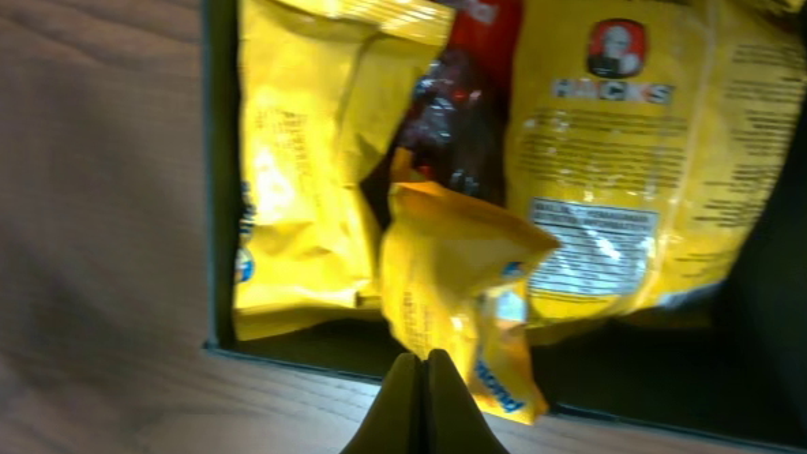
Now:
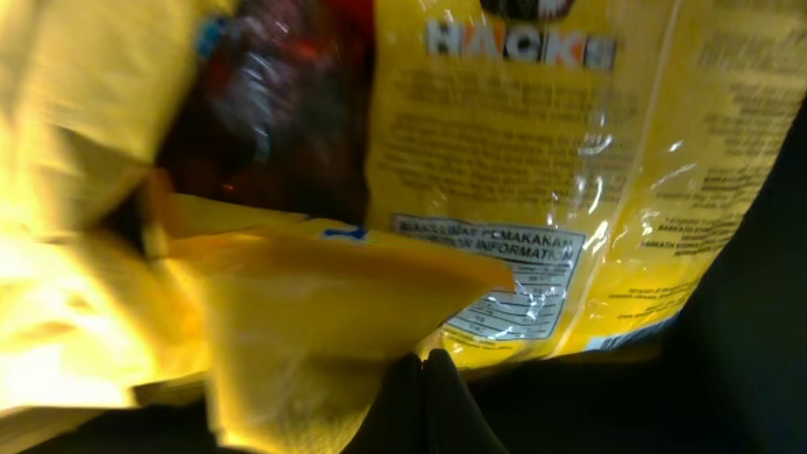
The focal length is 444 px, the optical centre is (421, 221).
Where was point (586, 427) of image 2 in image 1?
[649, 360]
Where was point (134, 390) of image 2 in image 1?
[356, 297]
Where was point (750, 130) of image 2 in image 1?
[761, 138]
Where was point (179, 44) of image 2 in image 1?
[408, 91]
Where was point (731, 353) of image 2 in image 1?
[767, 309]
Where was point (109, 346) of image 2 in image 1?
[354, 259]
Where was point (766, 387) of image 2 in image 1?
[791, 330]
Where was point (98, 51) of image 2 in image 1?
[374, 96]
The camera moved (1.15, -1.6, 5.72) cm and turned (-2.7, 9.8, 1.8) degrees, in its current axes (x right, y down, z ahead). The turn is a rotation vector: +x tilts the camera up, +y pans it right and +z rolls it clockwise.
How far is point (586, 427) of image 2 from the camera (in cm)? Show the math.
Match in image 1: (649, 360)
Lens distortion: small
With the camera's turn undone = (649, 360) rotated by (2.7, -9.8, -1.8) degrees = (561, 323)
Parallax in y = 323 - 427 = -104 px
Pixels from centre = 323 - 221 = 102 px
Depth = (focal length * move down - pixels from centre * move ahead) / parallax = (444 * (-1.6) - 102 * 5.72) / (-104) = (-710.4 - 583.44) / (-104) = -1293.84 / (-104) = 12.4 cm
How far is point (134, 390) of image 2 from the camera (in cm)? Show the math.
Match in image 1: (356, 297)
Lens distortion: small
With the camera's turn undone = (356, 297) rotated by (2.7, -9.8, -1.8) degrees = (279, 281)
Parallax in x = 279 - 134 = 145 px
Pixels from centre = 279 - 421 = -142 px
Depth = (focal length * move right - pixels from centre * move ahead) / parallax = (444 * 1.15 - (-142) * 5.72) / 145 = (510.6 - (-812.24)) / 145 = 1322.84 / 145 = 9.1 cm
